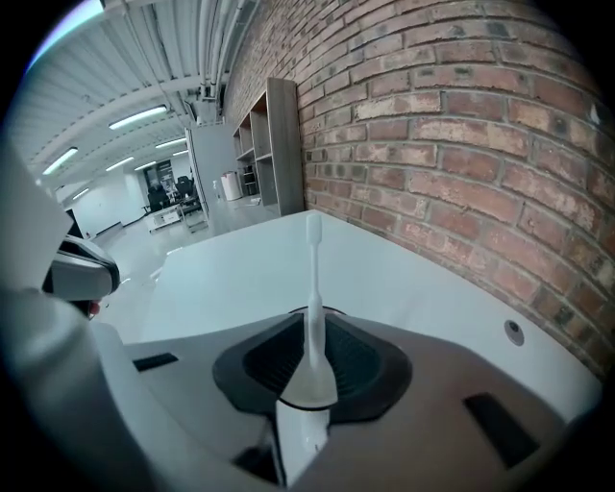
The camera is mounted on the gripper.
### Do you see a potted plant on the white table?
No, there is no potted plant on the table.

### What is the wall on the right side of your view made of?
It is made of brick.

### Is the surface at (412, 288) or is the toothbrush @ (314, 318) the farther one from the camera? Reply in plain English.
Probably the surface at (412, 288).

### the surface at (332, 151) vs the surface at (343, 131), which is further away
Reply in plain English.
The surface at (332, 151) sits farther back.

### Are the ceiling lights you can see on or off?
Switched on

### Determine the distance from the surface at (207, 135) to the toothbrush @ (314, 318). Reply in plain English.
1.822 m

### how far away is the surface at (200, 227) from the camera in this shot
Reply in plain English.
It's roughly 2.695 m from the lens.

